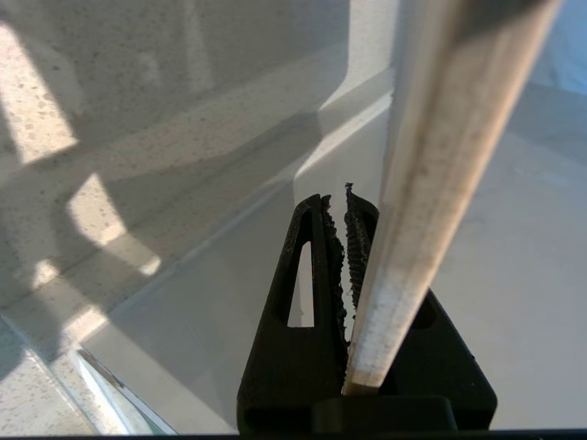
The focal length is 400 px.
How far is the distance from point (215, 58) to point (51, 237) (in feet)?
0.548

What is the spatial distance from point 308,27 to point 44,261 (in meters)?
0.291

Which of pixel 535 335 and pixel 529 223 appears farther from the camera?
pixel 529 223

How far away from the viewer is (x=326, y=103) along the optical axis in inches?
17.41

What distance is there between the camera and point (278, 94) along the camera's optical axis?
37.2 cm

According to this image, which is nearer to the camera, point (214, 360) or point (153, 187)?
point (214, 360)

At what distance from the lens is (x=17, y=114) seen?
208 millimetres

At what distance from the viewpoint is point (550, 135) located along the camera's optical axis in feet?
1.441

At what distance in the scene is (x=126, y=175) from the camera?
0.902 feet

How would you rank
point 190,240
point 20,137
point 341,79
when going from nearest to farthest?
point 20,137
point 190,240
point 341,79

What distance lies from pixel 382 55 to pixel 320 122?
16.6 centimetres

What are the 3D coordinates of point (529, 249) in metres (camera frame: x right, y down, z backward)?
(0.189, 0.023, -0.311)

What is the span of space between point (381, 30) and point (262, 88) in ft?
0.735

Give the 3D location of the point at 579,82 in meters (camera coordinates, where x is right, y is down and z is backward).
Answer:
(0.381, -0.183, -0.515)

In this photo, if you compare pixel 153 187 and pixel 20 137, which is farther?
pixel 153 187

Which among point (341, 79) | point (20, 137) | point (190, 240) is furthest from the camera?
point (341, 79)

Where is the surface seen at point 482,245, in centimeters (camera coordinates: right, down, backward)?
(15.1, 2.1, -31.3)

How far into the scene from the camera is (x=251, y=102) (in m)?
0.346

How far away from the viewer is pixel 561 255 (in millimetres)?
305

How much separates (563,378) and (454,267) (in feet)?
0.316

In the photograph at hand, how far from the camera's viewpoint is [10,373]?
0.267 metres

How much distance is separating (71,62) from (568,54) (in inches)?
22.75

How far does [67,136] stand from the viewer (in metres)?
0.232
